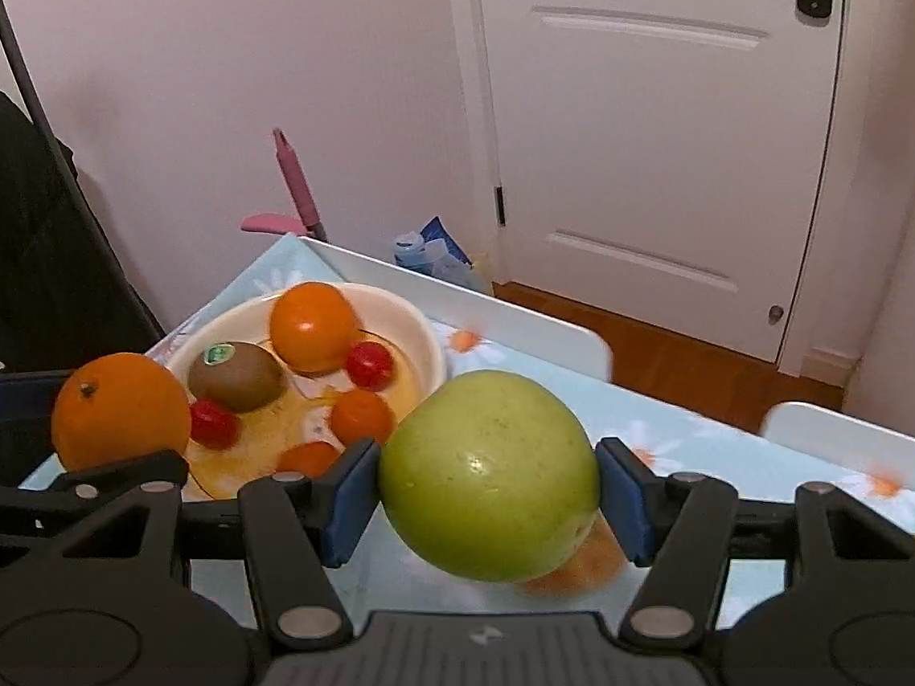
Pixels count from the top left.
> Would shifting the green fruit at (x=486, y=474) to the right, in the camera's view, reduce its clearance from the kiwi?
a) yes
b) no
b
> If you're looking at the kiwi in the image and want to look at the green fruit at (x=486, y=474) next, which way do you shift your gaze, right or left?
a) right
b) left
a
